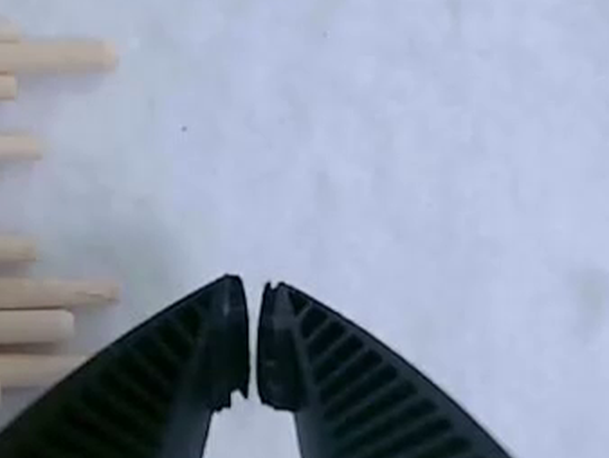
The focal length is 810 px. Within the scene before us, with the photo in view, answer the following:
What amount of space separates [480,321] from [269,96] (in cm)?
6.2

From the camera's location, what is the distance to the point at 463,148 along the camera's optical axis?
16.9 cm

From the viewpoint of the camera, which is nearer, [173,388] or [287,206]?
[173,388]

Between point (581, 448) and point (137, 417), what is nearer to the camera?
point (137, 417)

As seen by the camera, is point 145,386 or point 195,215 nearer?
point 145,386

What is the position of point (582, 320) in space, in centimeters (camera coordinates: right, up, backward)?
(5.8, -1.9, -16.9)

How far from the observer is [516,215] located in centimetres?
16.9

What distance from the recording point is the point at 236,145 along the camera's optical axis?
15.8cm

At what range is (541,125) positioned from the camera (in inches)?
6.82

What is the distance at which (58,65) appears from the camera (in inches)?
5.92

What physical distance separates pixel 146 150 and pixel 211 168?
0.50 inches

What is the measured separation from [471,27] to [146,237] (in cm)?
8.2

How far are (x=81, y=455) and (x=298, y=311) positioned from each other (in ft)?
0.14

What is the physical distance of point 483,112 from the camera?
0.561 ft

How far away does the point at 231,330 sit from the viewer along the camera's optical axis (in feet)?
0.41

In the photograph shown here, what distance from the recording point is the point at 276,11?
6.46 inches

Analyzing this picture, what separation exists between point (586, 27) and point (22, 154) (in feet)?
0.40

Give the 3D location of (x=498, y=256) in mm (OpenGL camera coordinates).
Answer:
(40, -6, -167)

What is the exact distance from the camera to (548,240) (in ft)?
0.56

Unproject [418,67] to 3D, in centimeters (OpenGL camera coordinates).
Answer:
(2.4, 3.4, -16.9)

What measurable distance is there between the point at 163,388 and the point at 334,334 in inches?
1.03
